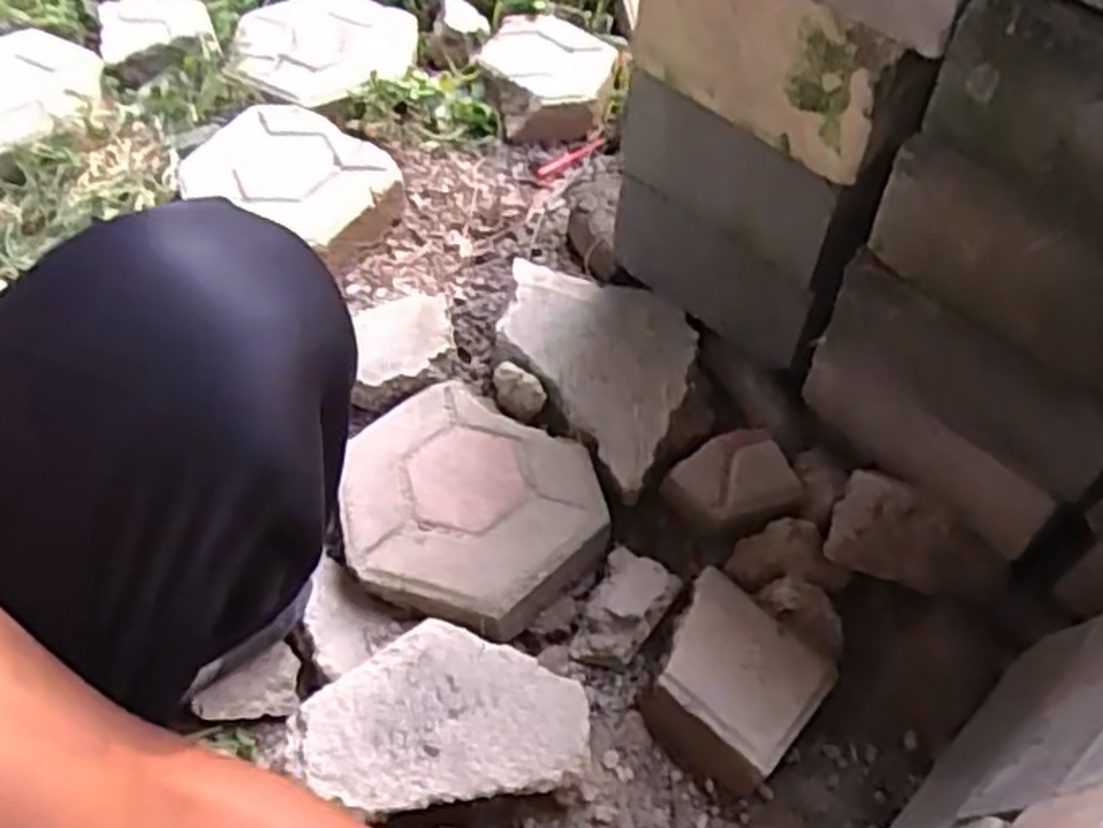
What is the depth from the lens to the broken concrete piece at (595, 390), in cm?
79.5
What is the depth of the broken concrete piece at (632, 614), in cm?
69.8
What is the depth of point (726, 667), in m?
0.632
